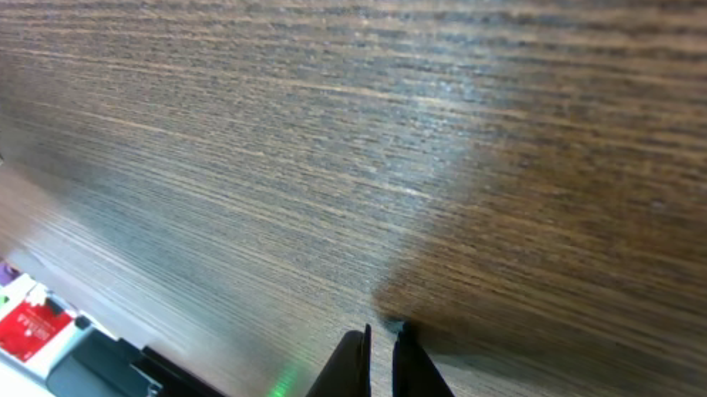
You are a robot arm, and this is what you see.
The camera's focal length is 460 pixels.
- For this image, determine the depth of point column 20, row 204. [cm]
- Depth: 25cm.
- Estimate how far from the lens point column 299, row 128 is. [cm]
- Approximately 6cm.
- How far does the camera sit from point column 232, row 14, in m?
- 0.06m.
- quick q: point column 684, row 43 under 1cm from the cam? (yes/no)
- no
